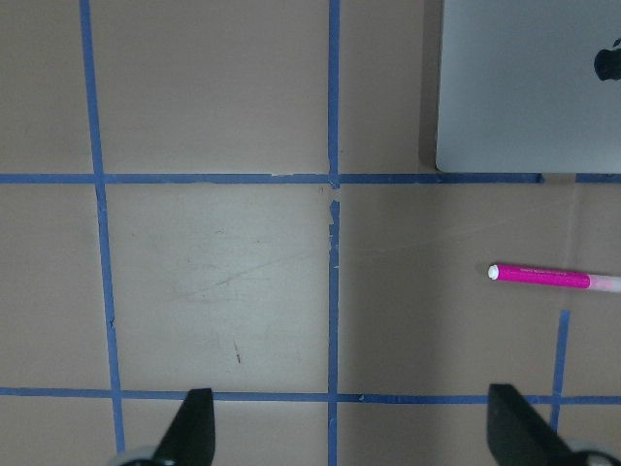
1. Is the pen located at column 553, row 276 positioned to the left or right of the gripper in this frame?
right
2. What advance is still needed to bring the fingertips level with the pen located at column 553, row 276, in cm?
28.9 cm
